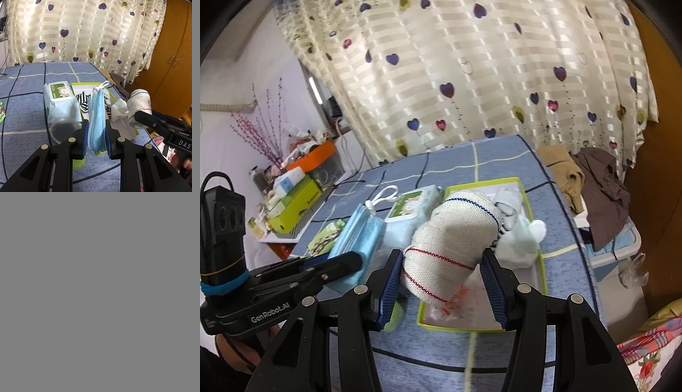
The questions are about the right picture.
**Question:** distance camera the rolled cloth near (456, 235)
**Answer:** About 0.106m

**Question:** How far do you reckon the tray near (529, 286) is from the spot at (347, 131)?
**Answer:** About 0.961m

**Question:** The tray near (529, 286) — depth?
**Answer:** About 0.077m

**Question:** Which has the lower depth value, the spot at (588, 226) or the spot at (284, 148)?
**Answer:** The spot at (588, 226)

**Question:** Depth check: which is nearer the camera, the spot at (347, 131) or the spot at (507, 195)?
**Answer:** The spot at (507, 195)

